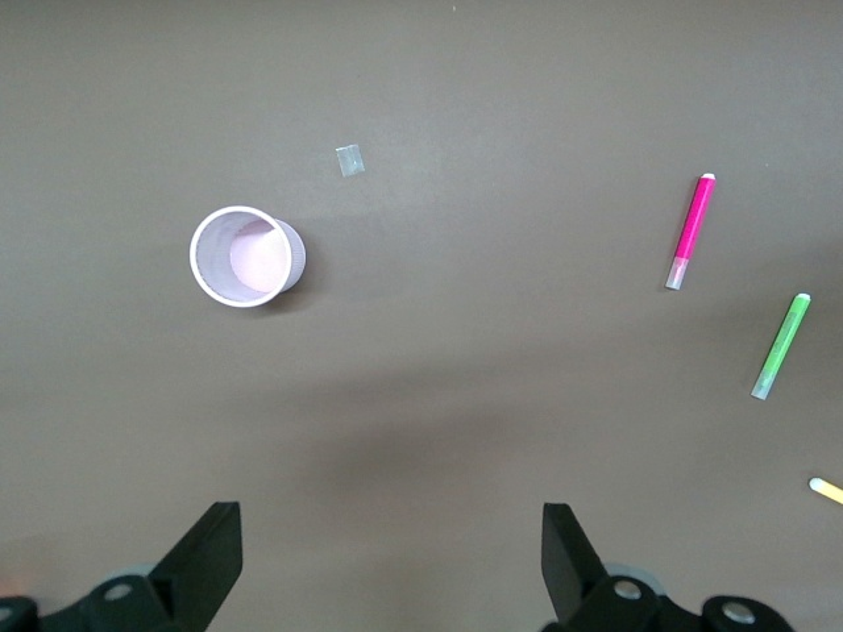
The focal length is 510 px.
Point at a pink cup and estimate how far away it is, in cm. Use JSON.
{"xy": [246, 256], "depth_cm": 53.7}
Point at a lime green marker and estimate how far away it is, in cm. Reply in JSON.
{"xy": [780, 345], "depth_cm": 59.0}
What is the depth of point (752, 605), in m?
0.10
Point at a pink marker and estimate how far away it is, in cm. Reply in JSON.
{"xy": [692, 231], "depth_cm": 56.1}
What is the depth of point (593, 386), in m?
0.59
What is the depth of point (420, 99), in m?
0.53
